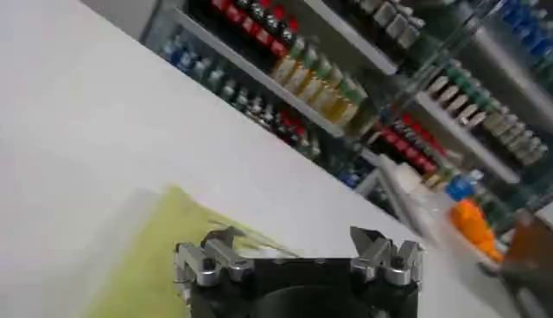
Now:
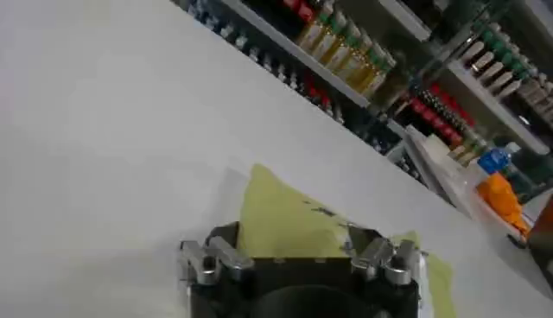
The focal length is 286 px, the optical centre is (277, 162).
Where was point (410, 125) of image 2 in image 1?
[383, 154]
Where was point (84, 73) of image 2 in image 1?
out of view
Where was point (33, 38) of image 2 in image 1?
out of view
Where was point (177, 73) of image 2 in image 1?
[108, 96]
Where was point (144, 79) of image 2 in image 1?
[65, 100]
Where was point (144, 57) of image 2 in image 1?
[72, 80]
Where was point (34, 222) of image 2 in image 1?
out of view
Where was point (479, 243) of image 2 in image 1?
[442, 271]
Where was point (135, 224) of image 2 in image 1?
out of view
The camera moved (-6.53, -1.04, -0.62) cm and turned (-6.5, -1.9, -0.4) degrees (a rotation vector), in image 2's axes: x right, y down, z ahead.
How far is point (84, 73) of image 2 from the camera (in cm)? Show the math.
Match in image 1: out of view, so can't triangulate
Depth ≈ 23.2 cm
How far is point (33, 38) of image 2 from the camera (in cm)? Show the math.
Match in image 1: out of view, so can't triangulate
Depth ≈ 22.5 cm
